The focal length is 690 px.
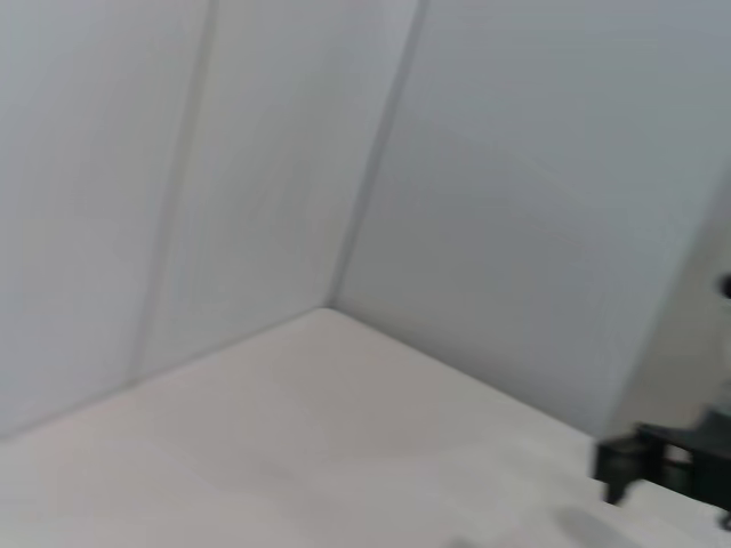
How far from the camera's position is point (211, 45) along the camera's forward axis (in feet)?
1.746

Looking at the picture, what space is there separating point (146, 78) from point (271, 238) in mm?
269

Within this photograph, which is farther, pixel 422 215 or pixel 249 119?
pixel 422 215

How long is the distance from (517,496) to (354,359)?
0.815ft

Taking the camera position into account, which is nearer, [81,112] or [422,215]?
[81,112]

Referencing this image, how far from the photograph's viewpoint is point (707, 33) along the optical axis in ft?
2.447

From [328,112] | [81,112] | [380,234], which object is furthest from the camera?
[380,234]

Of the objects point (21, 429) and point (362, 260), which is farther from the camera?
point (362, 260)

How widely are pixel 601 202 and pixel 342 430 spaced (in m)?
0.404

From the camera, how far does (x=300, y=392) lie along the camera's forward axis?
70.4 centimetres

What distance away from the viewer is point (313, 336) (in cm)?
83.7

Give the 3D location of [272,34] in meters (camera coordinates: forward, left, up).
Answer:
(0.598, 0.073, 0.208)

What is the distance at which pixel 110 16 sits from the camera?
0.438 metres

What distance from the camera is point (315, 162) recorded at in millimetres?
756

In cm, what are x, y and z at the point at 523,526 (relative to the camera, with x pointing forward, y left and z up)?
(60.6, -14.3, -21.6)

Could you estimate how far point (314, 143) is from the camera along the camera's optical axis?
73.7 cm

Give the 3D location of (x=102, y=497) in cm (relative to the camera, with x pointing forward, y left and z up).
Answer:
(48.9, 17.8, -15.3)

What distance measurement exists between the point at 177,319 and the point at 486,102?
447mm

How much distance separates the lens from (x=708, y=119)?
2.496ft

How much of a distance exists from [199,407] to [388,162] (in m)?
0.407

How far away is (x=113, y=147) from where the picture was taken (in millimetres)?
482

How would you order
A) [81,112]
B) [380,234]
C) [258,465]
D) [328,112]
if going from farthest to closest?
[380,234]
[328,112]
[258,465]
[81,112]

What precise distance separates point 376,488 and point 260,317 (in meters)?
0.254
